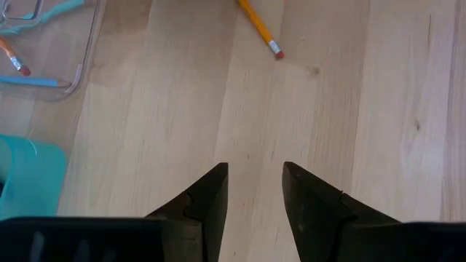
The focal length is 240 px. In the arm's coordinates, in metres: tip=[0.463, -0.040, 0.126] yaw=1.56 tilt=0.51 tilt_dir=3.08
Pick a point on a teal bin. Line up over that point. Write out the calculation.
Teal bin: at (33, 159)
Where the gripper would land: (242, 173)
Offset right in the image ≈ -0.169 m
Offset up in the image ≈ 0.010 m
Image right, in the arm's axes = (cos(yaw), sin(yaw)) = (cos(1.56), sin(1.56)) = (0.011, 1.000)
Image up, in the arm's axes = (-sin(yaw), cos(yaw)) = (-1.000, 0.011)
Move = offset right × image right + offset up × image up = -0.169 × (0.011, 1.000) + 0.010 × (-1.000, 0.011) = (-0.012, -0.169) m
Goal = tip + move = (0.463, -0.040) + (-0.012, -0.169) = (0.451, -0.209) m
Distance to move = √((-0.012)² + (-0.169)²) = 0.169 m
Lined up already (within 0.02 m)? 0.169 ≥ 0.02, so no
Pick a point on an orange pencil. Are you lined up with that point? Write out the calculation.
Orange pencil: at (258, 24)
Where the gripper would land: (242, 173)
Offset right in the image ≈ 0.016 m
Offset up in the image ≈ 0.154 m
Image right, in the arm's axes = (cos(yaw), sin(yaw)) = (cos(1.56), sin(1.56)) = (0.011, 1.000)
Image up, in the arm's axes = (-sin(yaw), cos(yaw)) = (-1.000, 0.011)
Move = offset right × image right + offset up × image up = 0.016 × (0.011, 1.000) + 0.154 × (-1.000, 0.011) = (-0.154, 0.018) m
Goal = tip + move = (0.463, -0.040) + (-0.154, 0.018) = (0.309, -0.022) m
Distance to move = √((-0.154)² + 0.018²) = 0.155 m
Lined up (within 0.02 m)? 0.155 ≥ 0.02, so no
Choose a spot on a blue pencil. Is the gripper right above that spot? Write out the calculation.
Blue pencil: at (28, 81)
Where the gripper would land: (242, 173)
Offset right in the image ≈ -0.216 m
Offset up in the image ≈ 0.091 m
Image right, in the arm's axes = (cos(yaw), sin(yaw)) = (cos(1.56), sin(1.56)) = (0.011, 1.000)
Image up, in the arm's axes = (-sin(yaw), cos(yaw)) = (-1.000, 0.011)
Move = offset right × image right + offset up × image up = -0.216 × (0.011, 1.000) + 0.091 × (-1.000, 0.011) = (-0.093, -0.215) m
Goal = tip + move = (0.463, -0.040) + (-0.093, -0.215) = (0.370, -0.255) m
Distance to move = √((-0.093)² + (-0.215)²) = 0.234 m
Lined up (within 0.02 m)? 0.234 ≥ 0.02, so no
